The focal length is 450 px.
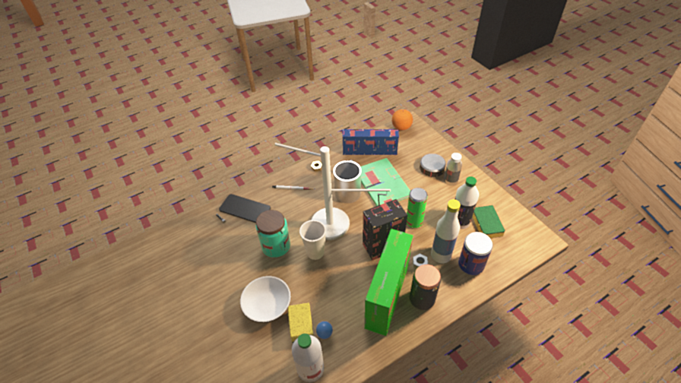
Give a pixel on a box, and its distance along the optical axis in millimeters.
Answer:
(370,141), 1550 millimeters

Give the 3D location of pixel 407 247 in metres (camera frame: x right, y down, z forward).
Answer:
(0.171, 0.142, 1.153)

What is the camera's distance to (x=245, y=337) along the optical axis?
3.853ft

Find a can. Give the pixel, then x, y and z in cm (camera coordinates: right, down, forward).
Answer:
(475, 253), at (35.5, 16.3, 119.4)

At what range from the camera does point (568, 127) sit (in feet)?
8.420

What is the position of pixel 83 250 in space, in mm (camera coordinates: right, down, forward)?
(-1190, 273, 2108)

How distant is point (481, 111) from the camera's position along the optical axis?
267.9cm

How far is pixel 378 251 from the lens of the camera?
1290 millimetres

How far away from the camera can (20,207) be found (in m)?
2.293

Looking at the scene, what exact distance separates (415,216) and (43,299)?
3.516ft

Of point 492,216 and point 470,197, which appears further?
point 492,216

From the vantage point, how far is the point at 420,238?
1359 millimetres

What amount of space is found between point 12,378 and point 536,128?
2541 mm

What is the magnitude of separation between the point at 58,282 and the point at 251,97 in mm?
1766

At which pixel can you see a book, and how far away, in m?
(383, 179), 1.502 m

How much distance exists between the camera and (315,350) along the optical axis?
1.008 meters

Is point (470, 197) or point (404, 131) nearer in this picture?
point (470, 197)

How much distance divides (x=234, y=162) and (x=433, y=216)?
137.6 cm

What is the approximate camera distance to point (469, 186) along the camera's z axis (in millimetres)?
1258

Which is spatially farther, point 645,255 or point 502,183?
point 502,183
